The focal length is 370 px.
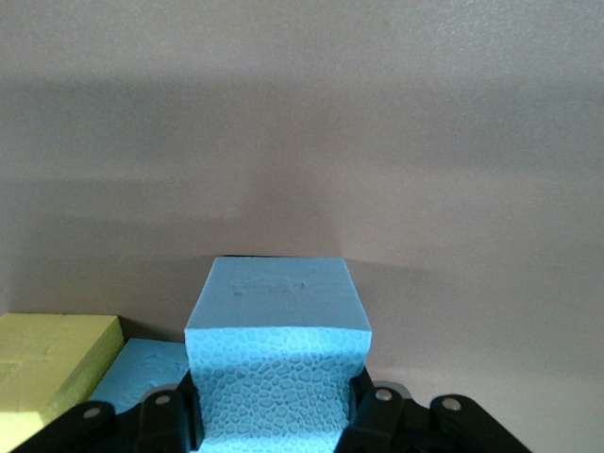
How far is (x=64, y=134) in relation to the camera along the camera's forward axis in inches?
5.96

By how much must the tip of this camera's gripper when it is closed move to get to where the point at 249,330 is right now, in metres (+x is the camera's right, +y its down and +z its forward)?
(-0.006, -0.028, -0.050)

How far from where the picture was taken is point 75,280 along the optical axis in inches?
7.13

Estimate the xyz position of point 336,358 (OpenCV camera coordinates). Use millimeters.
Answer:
(11, 43, 120)

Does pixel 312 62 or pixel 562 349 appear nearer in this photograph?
pixel 312 62

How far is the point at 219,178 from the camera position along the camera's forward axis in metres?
0.157

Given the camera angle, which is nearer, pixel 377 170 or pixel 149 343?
pixel 377 170

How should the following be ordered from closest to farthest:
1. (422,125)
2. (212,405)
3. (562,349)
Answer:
(212,405), (422,125), (562,349)

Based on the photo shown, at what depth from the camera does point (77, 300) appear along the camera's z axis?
186 millimetres

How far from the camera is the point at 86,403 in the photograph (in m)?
0.109

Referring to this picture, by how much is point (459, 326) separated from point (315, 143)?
0.116m

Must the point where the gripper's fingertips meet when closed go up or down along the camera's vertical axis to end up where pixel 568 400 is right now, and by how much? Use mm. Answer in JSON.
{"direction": "down", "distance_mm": 35}

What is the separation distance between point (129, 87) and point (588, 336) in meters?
0.240

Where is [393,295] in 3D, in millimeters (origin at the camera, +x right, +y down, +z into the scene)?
(43, 33, 177)

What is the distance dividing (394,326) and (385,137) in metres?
0.095

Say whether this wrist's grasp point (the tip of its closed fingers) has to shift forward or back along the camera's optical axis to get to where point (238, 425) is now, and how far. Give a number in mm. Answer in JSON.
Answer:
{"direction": "back", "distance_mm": 41}

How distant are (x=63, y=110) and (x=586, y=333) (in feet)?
0.856

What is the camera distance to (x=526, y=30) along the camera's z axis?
0.426ft

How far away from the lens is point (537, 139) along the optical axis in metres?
0.145

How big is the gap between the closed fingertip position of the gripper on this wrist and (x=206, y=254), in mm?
60

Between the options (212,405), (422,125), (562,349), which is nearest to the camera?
(212,405)

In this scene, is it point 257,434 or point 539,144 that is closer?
point 257,434

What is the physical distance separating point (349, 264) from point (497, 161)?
3.01 inches

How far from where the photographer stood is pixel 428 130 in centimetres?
14.5

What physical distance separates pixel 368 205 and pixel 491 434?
0.307 ft

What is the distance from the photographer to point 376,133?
0.146m

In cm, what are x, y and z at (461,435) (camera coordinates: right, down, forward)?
(4.1, 5.4, 9.4)
